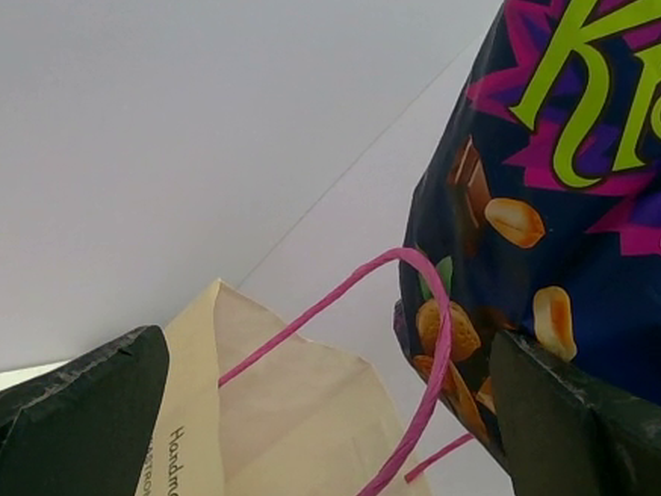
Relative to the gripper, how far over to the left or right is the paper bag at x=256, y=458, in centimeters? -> left: 4.5 cm
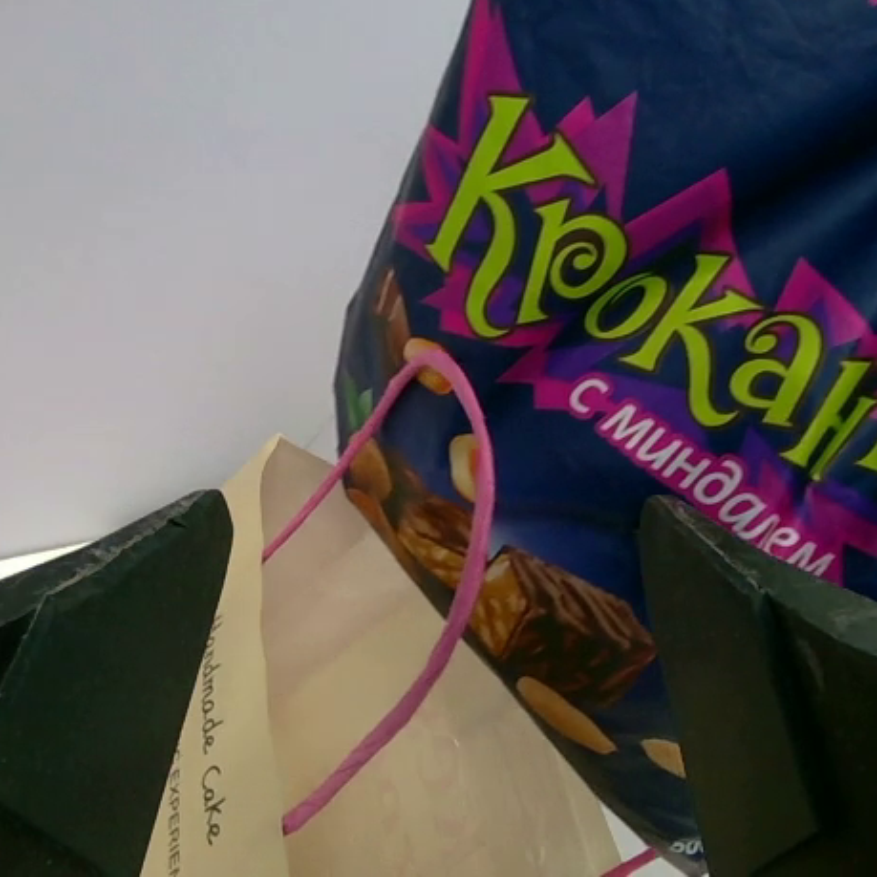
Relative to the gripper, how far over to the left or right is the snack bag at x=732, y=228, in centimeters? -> right: 5.7 cm
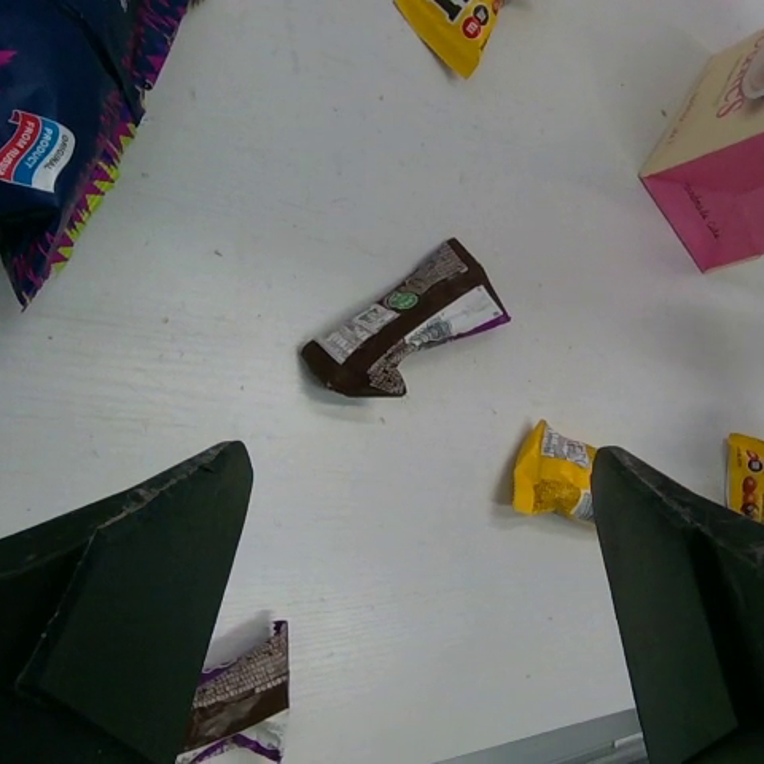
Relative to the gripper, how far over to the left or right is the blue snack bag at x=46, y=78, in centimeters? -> left: 13.5 cm
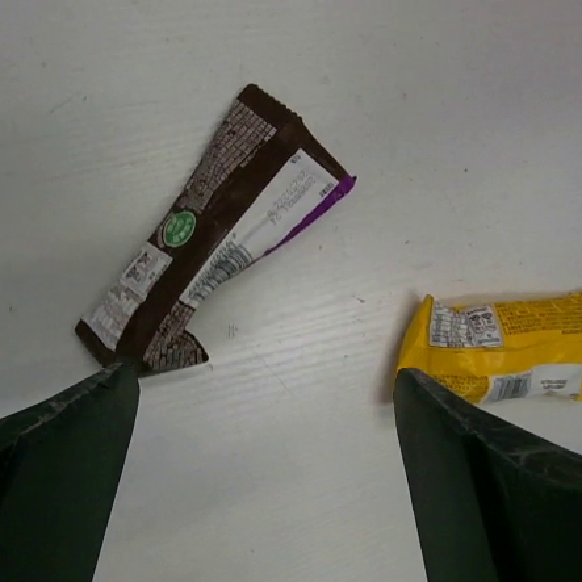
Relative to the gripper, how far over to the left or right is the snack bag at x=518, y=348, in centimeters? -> right: 12.4 cm
